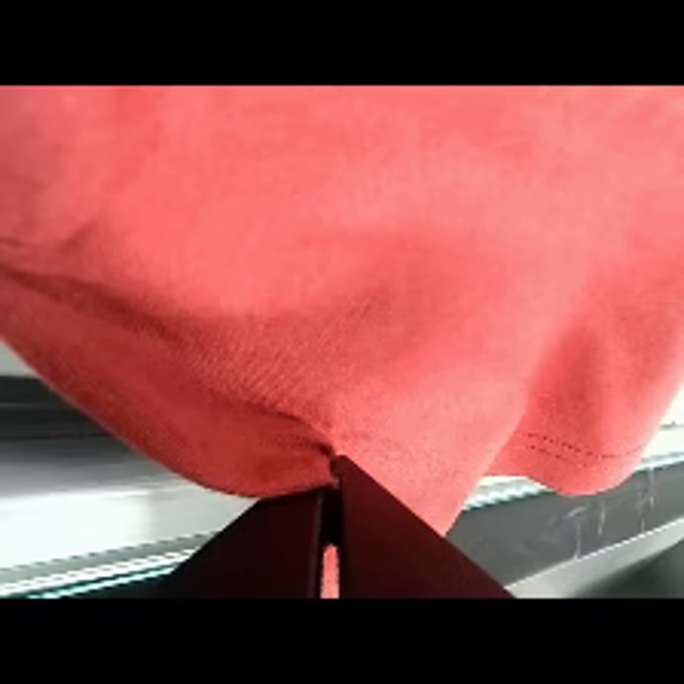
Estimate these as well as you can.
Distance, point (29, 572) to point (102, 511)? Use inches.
1.1
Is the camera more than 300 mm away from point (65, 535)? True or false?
false
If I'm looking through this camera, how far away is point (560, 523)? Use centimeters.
34.6
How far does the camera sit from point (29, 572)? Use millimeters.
191
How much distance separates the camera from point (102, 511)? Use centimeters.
18.4
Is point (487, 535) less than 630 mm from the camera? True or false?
true
